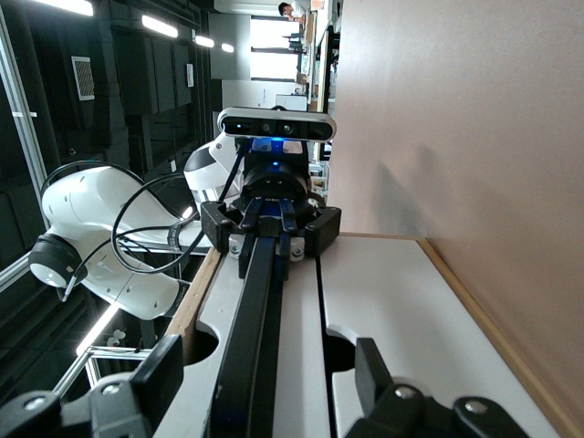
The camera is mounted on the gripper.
<question>Farther one, the point at 387,392 or the bar at 256,338?</question>
<answer>Farther: the bar at 256,338</answer>
<question>Need to know the nearer one: the point at 189,170 or the point at 568,117.</question>
<answer>The point at 568,117 is the nearer one.</answer>
<question>70 centimetres: is the point at 466,58 farther than that from the camera?</question>
<answer>No</answer>
<question>Has the point at 412,204 got more than 20 centimetres of space between it and the camera?</question>
<answer>Yes</answer>
<question>Tell me the distance from the viewpoint to the point at 318,380. Measure in cm.</question>
<answer>17.8 centimetres.</answer>
<question>From where this photo was taken, how far away is the point at 346,251? Measure in cm.</question>
<answer>31.0 centimetres, roughly.</answer>
